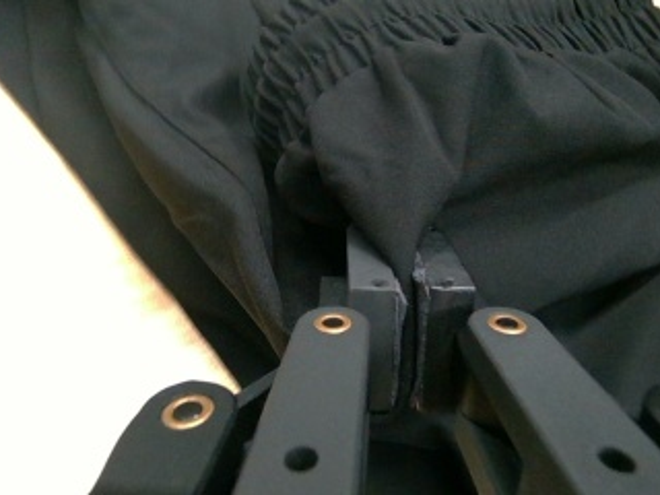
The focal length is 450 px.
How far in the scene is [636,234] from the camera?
0.488 feet

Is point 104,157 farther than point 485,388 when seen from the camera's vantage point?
Yes

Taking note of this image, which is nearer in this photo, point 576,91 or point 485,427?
point 485,427

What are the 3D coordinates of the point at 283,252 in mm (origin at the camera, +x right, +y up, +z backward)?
(-14, -2, -134)

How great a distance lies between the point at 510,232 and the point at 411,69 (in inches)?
2.16

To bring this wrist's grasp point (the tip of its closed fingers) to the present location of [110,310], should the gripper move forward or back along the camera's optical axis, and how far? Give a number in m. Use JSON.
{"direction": "forward", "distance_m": 0.039}

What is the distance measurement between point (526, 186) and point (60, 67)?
19.1 cm

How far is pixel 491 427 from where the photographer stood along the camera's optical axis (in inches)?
2.73

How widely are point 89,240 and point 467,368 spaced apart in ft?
0.47

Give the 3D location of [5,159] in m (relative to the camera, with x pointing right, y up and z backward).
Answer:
(-0.122, 0.033, -0.172)

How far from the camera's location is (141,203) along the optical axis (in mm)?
170

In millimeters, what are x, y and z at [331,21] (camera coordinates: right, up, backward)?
(0, 57, -113)

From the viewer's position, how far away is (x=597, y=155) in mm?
128

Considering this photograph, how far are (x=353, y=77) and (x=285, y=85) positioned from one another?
0.079ft

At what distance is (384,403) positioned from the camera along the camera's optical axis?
8.6 centimetres

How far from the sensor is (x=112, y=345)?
0.15 metres

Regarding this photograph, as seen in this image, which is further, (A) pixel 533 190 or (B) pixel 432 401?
(A) pixel 533 190

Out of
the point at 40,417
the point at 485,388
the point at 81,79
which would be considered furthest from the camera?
the point at 81,79

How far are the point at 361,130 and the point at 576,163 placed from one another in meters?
0.07

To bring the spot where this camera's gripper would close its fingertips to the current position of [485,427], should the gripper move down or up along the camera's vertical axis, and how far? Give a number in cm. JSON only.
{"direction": "down", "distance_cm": 2.1}

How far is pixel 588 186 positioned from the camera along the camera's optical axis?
0.448ft

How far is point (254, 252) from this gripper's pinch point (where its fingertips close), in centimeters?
3.3

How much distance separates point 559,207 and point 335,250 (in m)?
0.07

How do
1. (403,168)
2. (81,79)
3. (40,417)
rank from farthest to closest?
(81,79)
(40,417)
(403,168)

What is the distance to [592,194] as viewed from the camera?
0.14 m

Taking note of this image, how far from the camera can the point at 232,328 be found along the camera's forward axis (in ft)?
0.51

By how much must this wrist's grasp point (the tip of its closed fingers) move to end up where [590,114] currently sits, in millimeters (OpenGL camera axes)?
(57, 44, -6)
